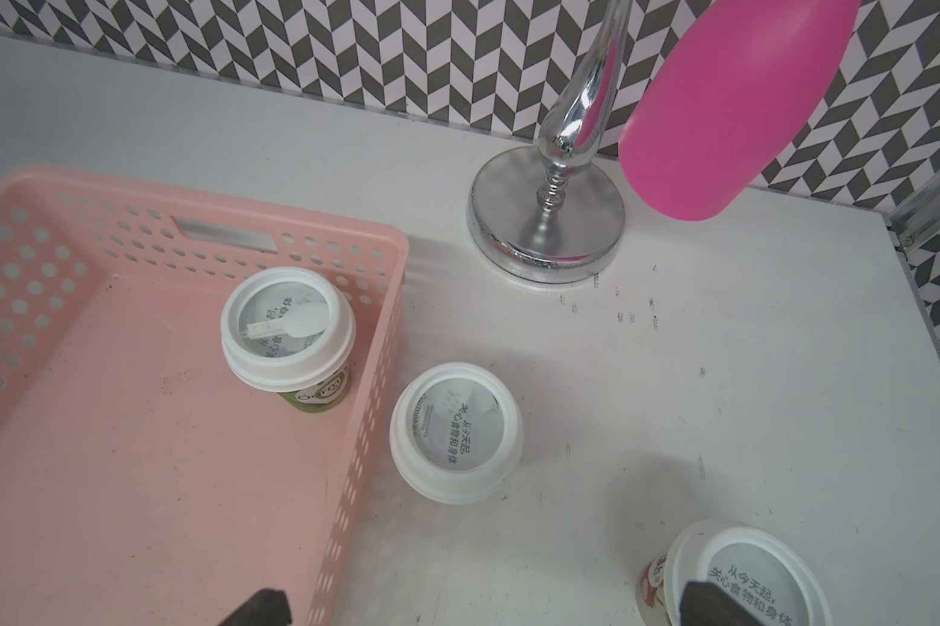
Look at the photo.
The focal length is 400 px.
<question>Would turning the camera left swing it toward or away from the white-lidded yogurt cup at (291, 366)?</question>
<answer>toward</answer>
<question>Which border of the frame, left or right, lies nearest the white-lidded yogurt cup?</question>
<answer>left</answer>
